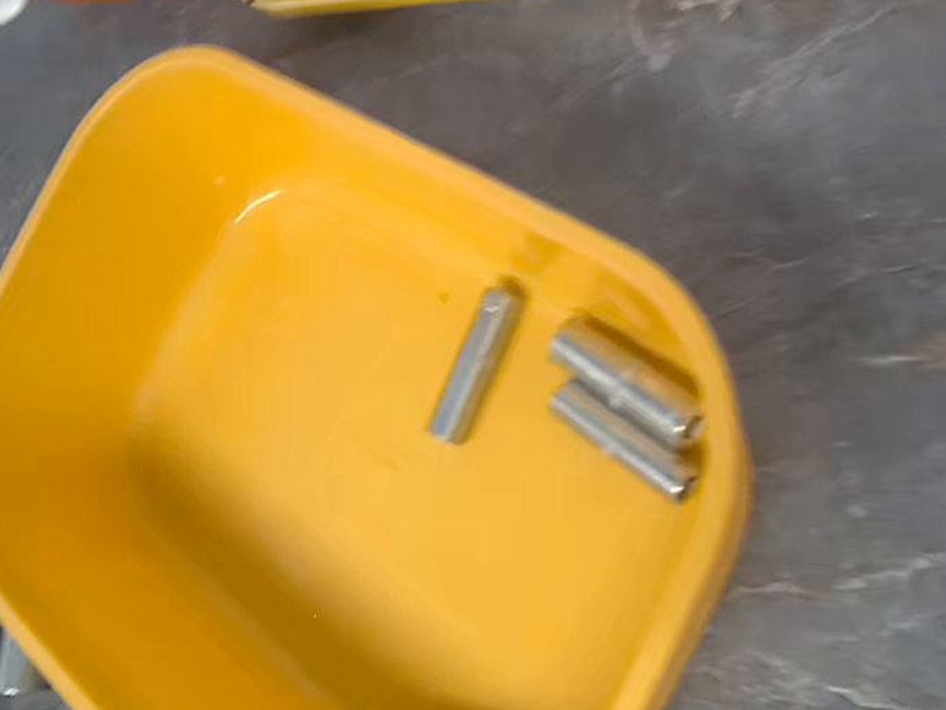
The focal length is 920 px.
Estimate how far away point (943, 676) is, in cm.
22.0
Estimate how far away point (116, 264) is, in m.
0.314
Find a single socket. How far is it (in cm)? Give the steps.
Pixel: (477, 365)
Endpoints: (444, 441), (508, 289)
Size in the image = √((508 - 444)² + (441 - 289)²) = 165 px
True size ≈ 4.7 cm
Depth = focal length × true size / size in the image = 920 × 4.7 / 165 = 26.2 cm
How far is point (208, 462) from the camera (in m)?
0.323
